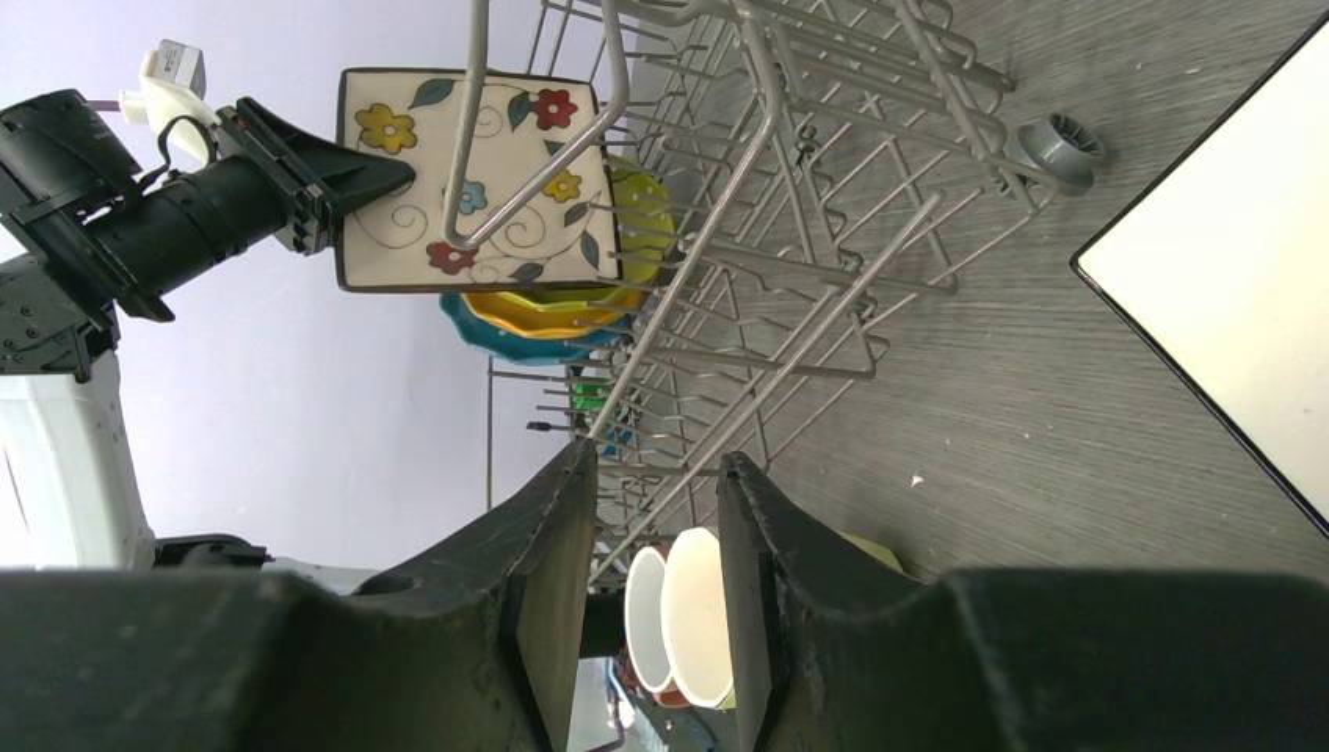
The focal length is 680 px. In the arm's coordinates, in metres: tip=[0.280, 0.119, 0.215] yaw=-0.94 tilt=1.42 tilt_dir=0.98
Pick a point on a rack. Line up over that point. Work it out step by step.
Rack: at (782, 101)
Where the gripper would land: (1205, 504)
Offset right in the image ≈ 0.004 m
Offset up in the image ≈ 0.104 m
Image right, in the arm's axes = (cos(yaw), sin(yaw)) = (cos(-0.94), sin(-0.94)) = (0.590, -0.808)
Image up, in the arm's axes = (-sin(yaw), cos(yaw)) = (0.808, 0.590)
Move = offset right × image right + offset up × image up = 0.004 × (0.590, -0.808) + 0.104 × (0.808, 0.590) = (0.086, 0.058) m
Target = tip + move = (0.280, 0.119) + (0.086, 0.058) = (0.366, 0.177) m
Length of the move = √(0.086² + 0.058²) = 0.104 m
Lined up to begin with (within 0.02 m)? 0.104 ≥ 0.02, so no
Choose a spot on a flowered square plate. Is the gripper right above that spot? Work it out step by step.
Flowered square plate: at (546, 251)
Where the gripper would land: (1205, 504)
Offset right in the image ≈ -0.337 m
Offset up in the image ≈ 0.227 m
Image right, in the arm's axes = (cos(yaw), sin(yaw)) = (cos(-0.94), sin(-0.94)) = (0.590, -0.808)
Image up, in the arm's axes = (-sin(yaw), cos(yaw)) = (0.808, 0.590)
Move = offset right × image right + offset up × image up = -0.337 × (0.590, -0.808) + 0.227 × (0.808, 0.590) = (-0.015, 0.406) m
Target = tip + move = (0.280, 0.119) + (-0.015, 0.406) = (0.265, 0.525) m
Length of the move = √((-0.015)² + 0.406²) = 0.406 m
Lined up (within 0.02 m)? 0.406 ≥ 0.02, so no
